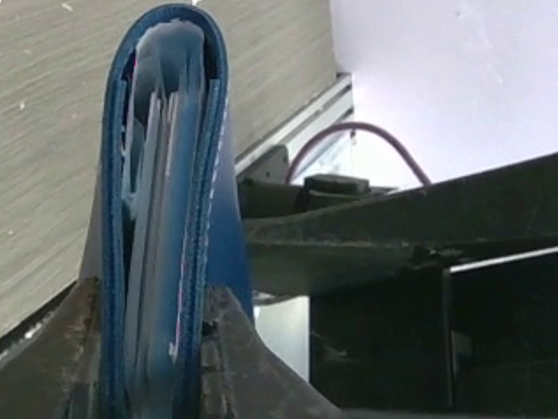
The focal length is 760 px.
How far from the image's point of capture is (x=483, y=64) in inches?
34.15

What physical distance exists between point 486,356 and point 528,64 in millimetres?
687

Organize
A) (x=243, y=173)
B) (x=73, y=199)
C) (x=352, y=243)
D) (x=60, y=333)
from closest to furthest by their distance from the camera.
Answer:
(x=60, y=333) < (x=352, y=243) < (x=73, y=199) < (x=243, y=173)

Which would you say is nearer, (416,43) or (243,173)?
(243,173)

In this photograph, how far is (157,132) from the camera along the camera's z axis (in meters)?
0.13

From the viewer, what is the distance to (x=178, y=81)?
13.0 cm

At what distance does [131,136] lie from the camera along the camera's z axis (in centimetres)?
12.7

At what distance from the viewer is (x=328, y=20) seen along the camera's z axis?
2.896ft

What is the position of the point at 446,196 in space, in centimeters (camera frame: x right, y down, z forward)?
(4.2, -0.4, 20.8)

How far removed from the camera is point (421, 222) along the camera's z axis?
0.675 feet

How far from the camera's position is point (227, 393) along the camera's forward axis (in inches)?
3.42

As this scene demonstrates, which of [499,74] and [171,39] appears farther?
[499,74]

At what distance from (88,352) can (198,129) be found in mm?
43

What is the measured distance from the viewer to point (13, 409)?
78 mm

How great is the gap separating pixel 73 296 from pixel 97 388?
1.7cm

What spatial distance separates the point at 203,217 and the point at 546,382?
119mm

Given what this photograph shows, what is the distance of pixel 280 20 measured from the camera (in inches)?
30.19

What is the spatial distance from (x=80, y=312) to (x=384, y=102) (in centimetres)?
84.2

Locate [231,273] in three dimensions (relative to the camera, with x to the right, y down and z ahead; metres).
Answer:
(-0.010, 0.013, 0.149)

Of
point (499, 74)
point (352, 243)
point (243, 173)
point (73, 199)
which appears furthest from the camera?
point (499, 74)

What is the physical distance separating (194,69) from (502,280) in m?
0.13

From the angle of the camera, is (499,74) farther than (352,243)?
Yes

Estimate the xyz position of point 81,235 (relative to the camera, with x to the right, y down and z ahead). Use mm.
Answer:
(-135, 17, 507)
